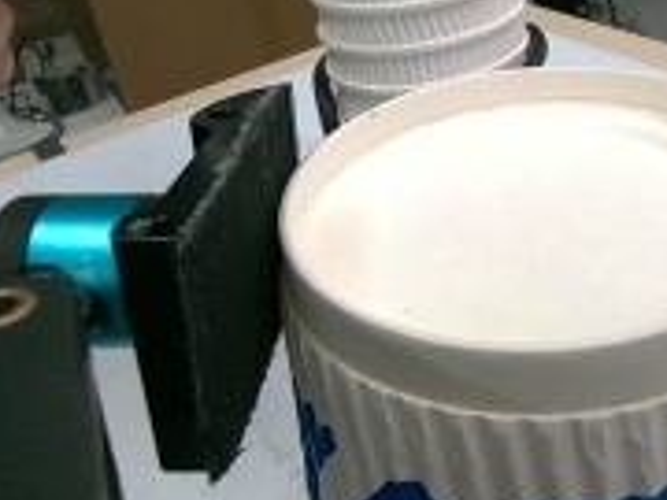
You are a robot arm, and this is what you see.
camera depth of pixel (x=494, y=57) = 275 mm
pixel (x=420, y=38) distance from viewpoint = 266 mm
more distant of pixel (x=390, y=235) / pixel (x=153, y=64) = pixel (x=153, y=64)
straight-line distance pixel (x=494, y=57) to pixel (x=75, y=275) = 216 mm
